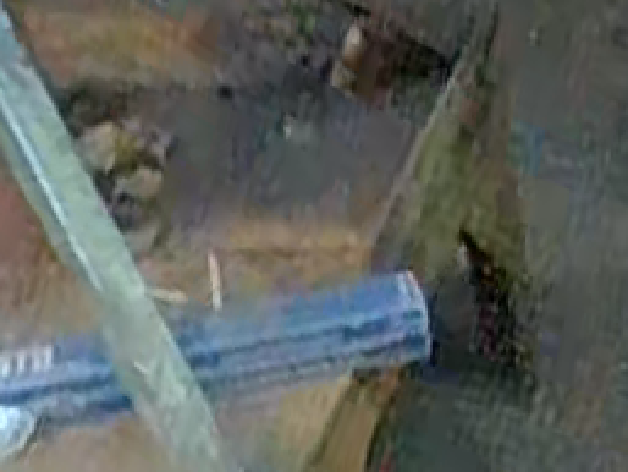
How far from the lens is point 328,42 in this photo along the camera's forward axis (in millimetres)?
1325

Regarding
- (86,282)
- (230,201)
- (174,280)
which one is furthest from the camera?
(230,201)

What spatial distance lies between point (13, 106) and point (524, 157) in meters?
0.384

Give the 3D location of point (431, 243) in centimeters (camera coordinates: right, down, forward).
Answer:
(8.8, 0.5, 125.4)

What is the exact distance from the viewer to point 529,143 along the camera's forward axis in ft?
3.702

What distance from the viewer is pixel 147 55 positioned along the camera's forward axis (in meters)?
1.168

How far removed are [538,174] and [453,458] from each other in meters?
0.198

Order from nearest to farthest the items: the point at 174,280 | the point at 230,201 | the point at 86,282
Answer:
the point at 86,282, the point at 174,280, the point at 230,201

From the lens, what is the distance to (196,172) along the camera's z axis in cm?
116.5

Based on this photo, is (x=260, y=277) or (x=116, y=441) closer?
(x=116, y=441)

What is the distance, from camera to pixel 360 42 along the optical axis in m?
1.313

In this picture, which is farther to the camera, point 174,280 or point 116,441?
point 174,280

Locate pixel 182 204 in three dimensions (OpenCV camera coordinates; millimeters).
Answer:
(-90, -22, 1173)

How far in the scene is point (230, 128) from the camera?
1.153m

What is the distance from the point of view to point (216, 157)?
1155 mm

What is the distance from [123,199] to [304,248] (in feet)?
0.606

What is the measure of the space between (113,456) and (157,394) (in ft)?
0.259

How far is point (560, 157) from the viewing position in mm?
1073

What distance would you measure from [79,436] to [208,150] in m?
0.314

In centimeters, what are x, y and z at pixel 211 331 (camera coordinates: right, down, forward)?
(-5.8, 5.5, 97.1)

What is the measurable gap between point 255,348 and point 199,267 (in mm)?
94

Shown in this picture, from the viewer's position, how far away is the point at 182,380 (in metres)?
0.801
